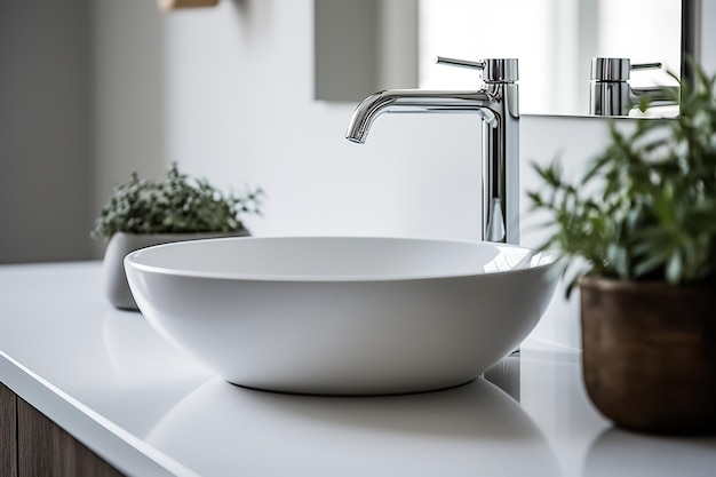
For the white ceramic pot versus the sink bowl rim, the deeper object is the white ceramic pot.
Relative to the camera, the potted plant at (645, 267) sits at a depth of 1.28 m.
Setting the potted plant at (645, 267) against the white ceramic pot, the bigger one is the potted plant.
